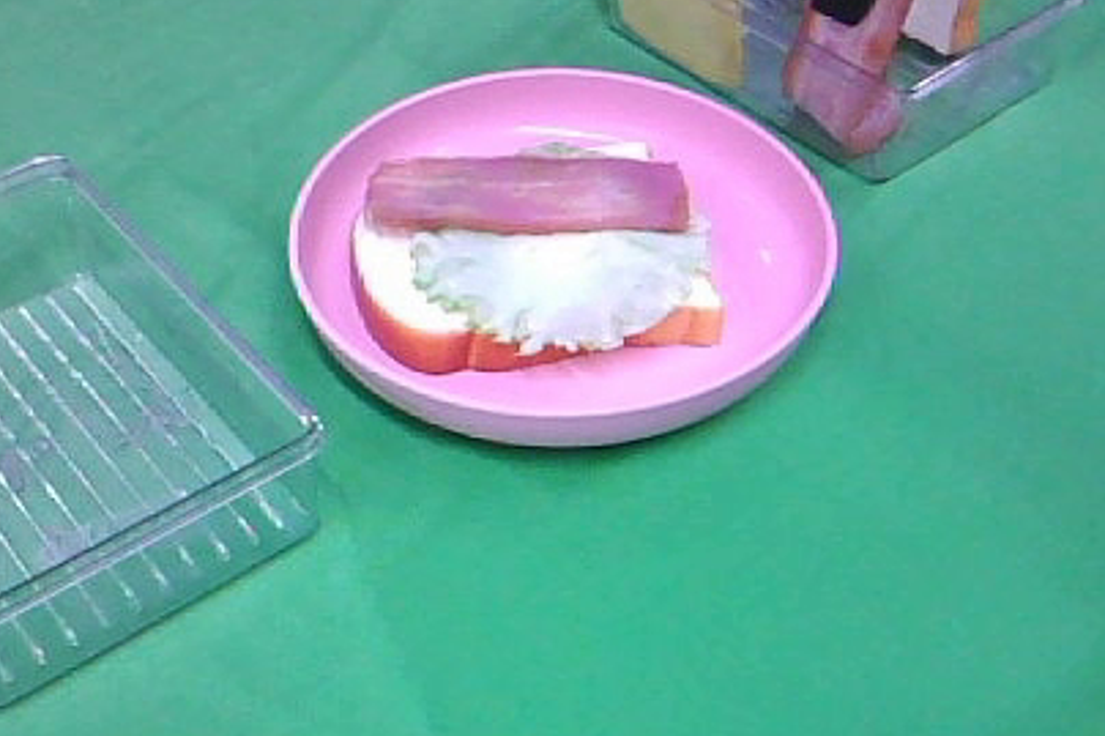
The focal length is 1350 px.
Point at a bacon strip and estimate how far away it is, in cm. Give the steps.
Position in the image: (515, 192)
Opposite edges: (367, 196), (684, 191)
Span in pixels = sqrt((684 - 367)^2 + (196 - 191)^2) = 317 px
Actual span: about 12.6 cm
Distance from the camera = focal length * actual span / span in pixels = 1350 * 12.6 / 317 = 53.7 cm
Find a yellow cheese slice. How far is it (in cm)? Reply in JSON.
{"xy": [685, 23], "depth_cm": 62.8}
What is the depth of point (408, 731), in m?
0.412
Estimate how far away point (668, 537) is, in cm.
46.1
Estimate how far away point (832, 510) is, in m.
0.469
